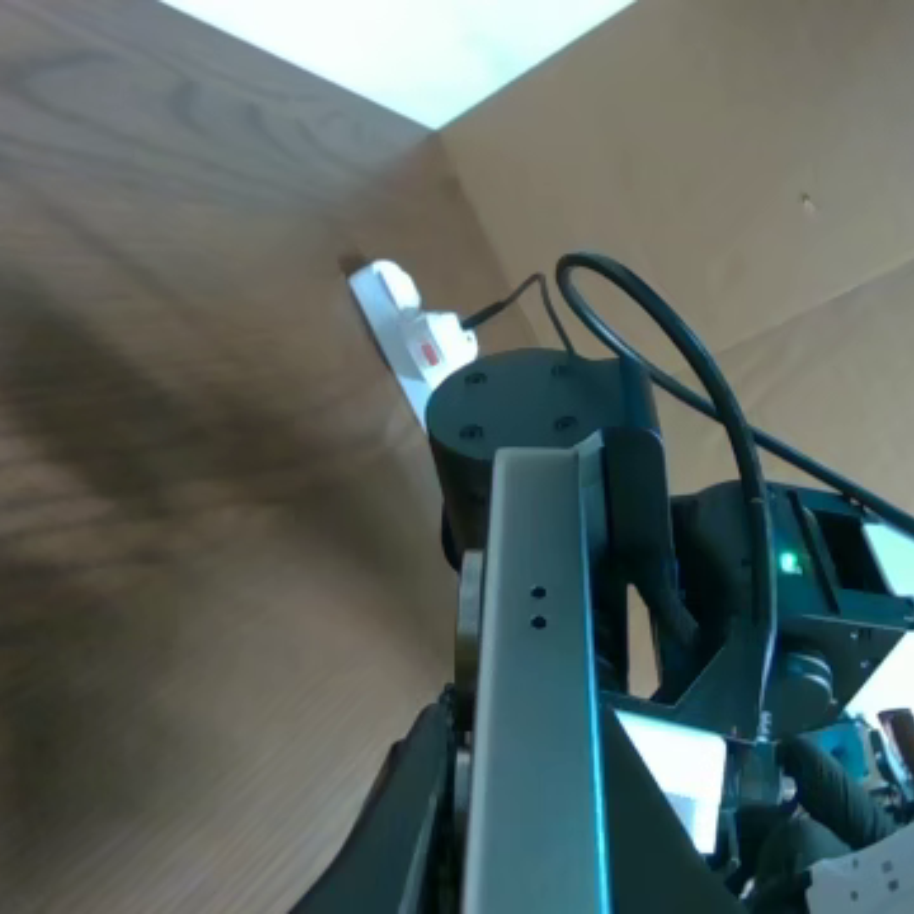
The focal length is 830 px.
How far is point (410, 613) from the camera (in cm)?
53.0
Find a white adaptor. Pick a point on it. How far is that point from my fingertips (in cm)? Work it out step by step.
Where the fingertips would meet: at (535, 751), depth ≈ 9.5 cm
White adaptor: at (427, 346), depth ≈ 63.7 cm
Ahead = object depth - fingertip depth = 63.7 - 9.5 = 54.2 cm
Right of the fingertips ≈ -8.9 cm
Down from the fingertips ≈ -12.0 cm
Distance = √(ahead² + right² + down²) = √(54.2² + (-8.9)² + (-12.0)²) = 56.2 cm
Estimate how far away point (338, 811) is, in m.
0.394
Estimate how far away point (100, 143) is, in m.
0.448
